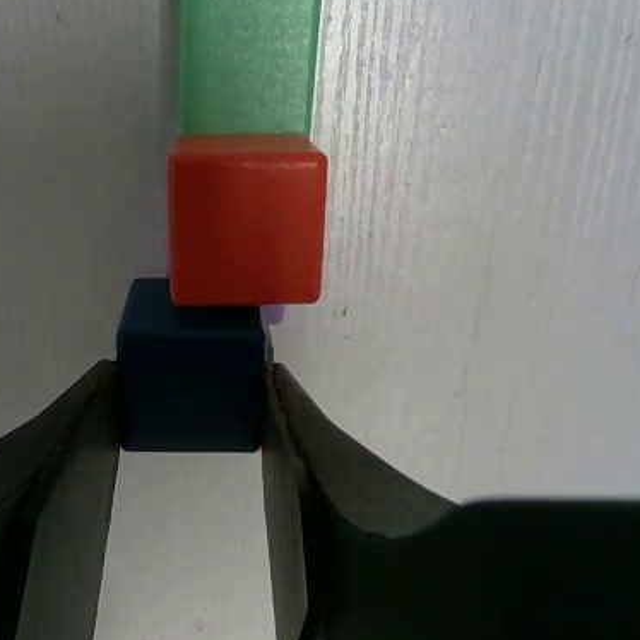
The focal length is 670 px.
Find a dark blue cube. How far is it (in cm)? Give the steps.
Location: (192, 396)
Edges: (117, 365), (264, 365)
Span in pixels = 264 - 117 = 147 px
Actual span ≈ 3.0 cm
Distance = focal length * actual span / span in pixels = 670 * 3.0 / 147 = 13.7 cm
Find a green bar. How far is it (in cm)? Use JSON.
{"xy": [254, 2], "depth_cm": 14.1}
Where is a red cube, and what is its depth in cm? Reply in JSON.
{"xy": [247, 218], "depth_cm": 12.7}
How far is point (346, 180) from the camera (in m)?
0.183
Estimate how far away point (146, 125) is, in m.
0.177
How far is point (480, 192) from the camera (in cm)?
18.5
